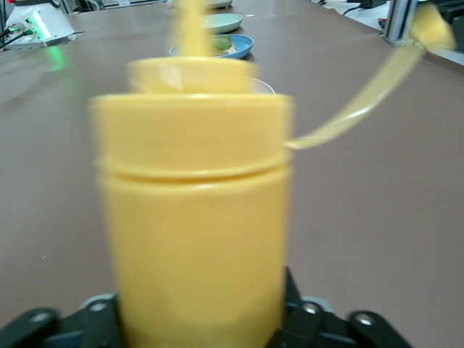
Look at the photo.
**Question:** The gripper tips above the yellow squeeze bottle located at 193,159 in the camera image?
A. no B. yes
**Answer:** A.

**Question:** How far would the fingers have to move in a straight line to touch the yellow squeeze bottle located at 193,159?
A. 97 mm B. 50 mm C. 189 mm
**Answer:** A.

